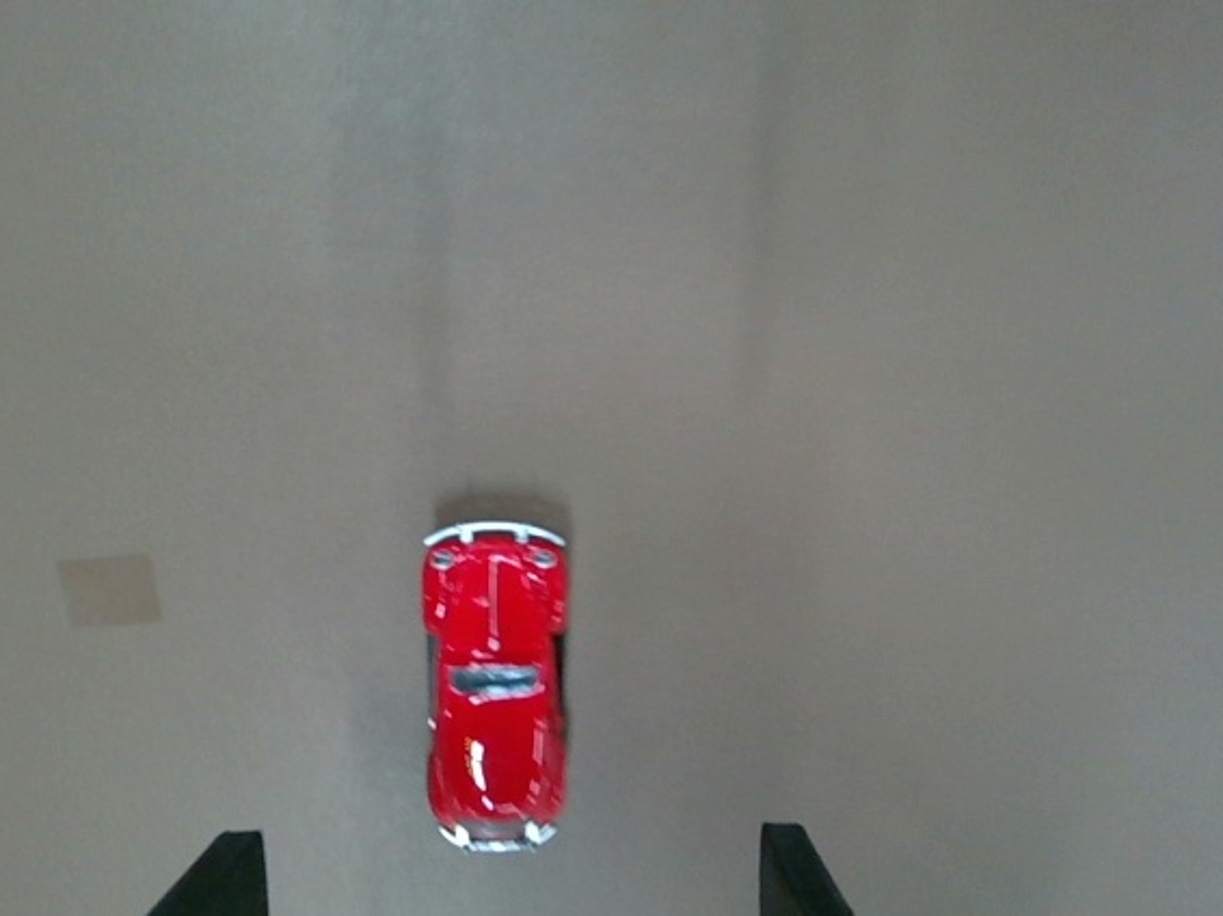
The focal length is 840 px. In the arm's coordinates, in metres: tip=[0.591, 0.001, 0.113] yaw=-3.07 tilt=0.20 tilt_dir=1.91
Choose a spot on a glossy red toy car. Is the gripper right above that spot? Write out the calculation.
Glossy red toy car: at (493, 577)
Where the gripper would land: (520, 648)
Offset right in the image ≈ -0.008 m
Offset up in the image ≈ 0.021 m
Image right, in the arm's axes = (cos(yaw), sin(yaw)) = (cos(-3.07), sin(-3.07)) = (-0.997, -0.072)
Image up, in the arm's axes = (-sin(yaw), cos(yaw)) = (0.072, -0.997)
Move = offset right × image right + offset up × image up = -0.008 × (-0.997, -0.072) + 0.021 × (0.072, -0.997) = (0.009, -0.020) m
Goal = tip + move = (0.591, 0.001) + (0.009, -0.020) = (0.600, -0.019) m
Length of the move = √(0.009² + (-0.020)²) = 0.022 m
Lined up (within 0.02 m)? 0.022 ≥ 0.02, so no
